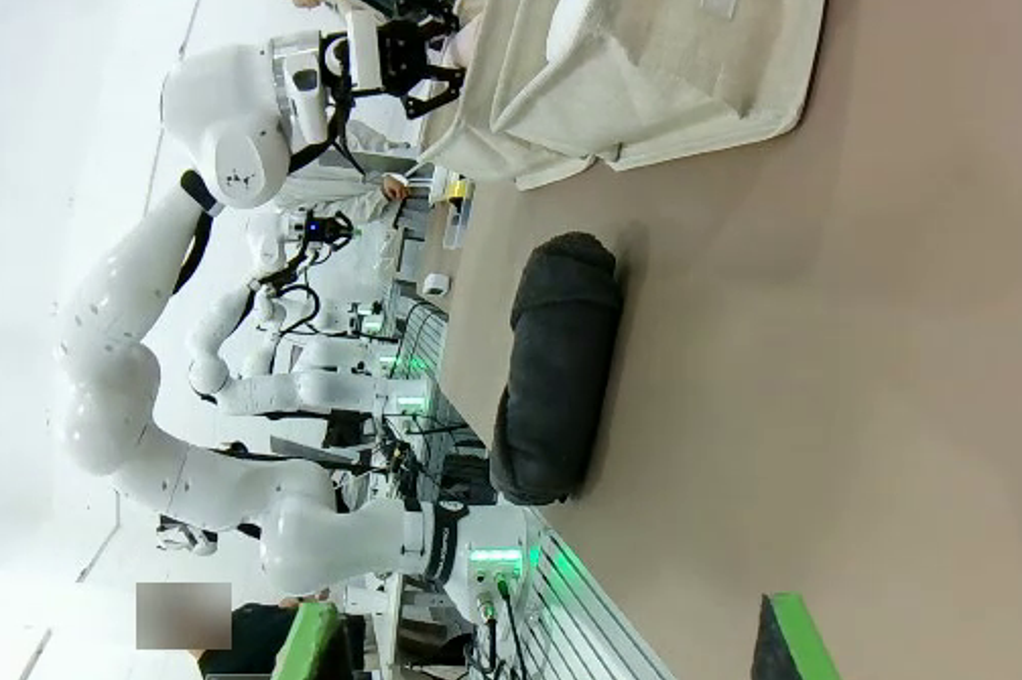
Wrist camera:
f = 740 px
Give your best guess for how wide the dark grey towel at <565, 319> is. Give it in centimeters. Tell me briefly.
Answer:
Close to 7 cm.
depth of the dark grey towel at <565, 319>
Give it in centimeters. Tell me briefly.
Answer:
I'd say 54 cm.
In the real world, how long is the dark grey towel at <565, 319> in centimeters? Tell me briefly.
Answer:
About 22 cm, I think.
